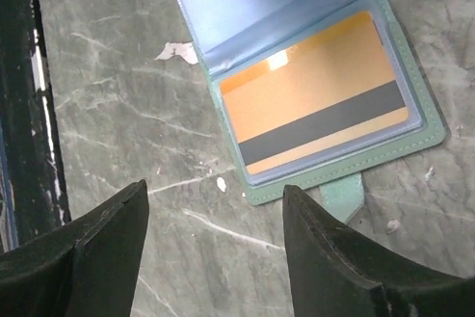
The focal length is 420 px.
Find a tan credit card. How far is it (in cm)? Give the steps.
Location: (313, 98)
Edge pixels: (231, 125), (390, 64)
Size in pixels = sqrt((390 - 231)^2 + (125 - 64)^2) = 170 px
Actual size ≈ 8.6 cm
Depth = focal length * actual size / size in pixels = 420 * 8.6 / 170 = 21.2 cm
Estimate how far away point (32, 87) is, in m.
0.33
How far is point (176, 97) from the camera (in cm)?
25.7
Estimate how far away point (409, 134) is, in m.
0.19
